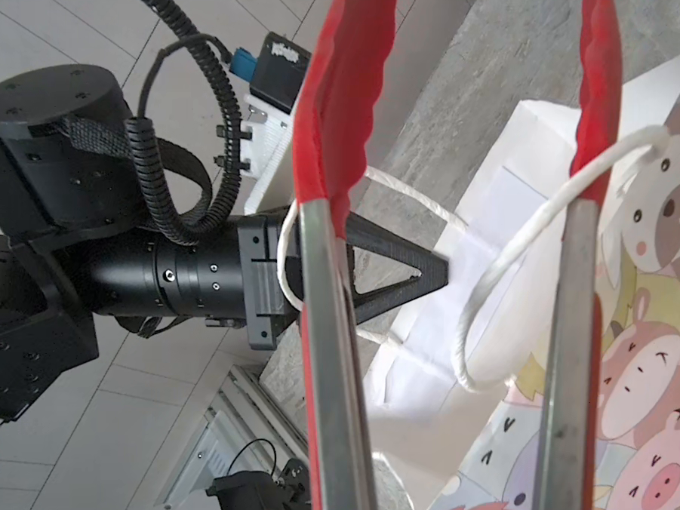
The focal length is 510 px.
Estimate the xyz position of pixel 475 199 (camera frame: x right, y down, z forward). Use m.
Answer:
(0.083, -0.030, 0.301)

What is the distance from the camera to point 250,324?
0.299 metres

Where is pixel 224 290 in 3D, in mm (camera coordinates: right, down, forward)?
(-60, 21, 306)

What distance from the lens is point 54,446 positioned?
75.5cm

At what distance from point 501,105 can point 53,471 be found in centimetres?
75.3

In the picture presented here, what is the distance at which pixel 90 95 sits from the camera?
275 mm

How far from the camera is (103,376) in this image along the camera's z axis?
75.7 cm

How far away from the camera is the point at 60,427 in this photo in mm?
749

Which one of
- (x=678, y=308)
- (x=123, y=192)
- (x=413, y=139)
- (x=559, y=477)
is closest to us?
(x=559, y=477)

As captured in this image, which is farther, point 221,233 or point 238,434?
point 238,434

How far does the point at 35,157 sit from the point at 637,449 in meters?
0.292

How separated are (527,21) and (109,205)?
0.597 m

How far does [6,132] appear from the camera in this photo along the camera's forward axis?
0.266 metres

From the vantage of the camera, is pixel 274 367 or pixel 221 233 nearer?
pixel 221 233

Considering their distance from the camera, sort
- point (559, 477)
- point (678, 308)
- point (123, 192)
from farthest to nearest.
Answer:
1. point (123, 192)
2. point (678, 308)
3. point (559, 477)

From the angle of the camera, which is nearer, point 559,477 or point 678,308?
point 559,477

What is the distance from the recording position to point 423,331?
295 millimetres

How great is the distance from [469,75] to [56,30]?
47.0 cm

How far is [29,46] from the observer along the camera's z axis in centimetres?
62.5

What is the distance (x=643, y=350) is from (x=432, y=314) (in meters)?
0.138

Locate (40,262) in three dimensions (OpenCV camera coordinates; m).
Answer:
(-0.150, 0.007, 0.308)

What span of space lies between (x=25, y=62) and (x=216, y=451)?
505mm

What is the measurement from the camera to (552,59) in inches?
24.62
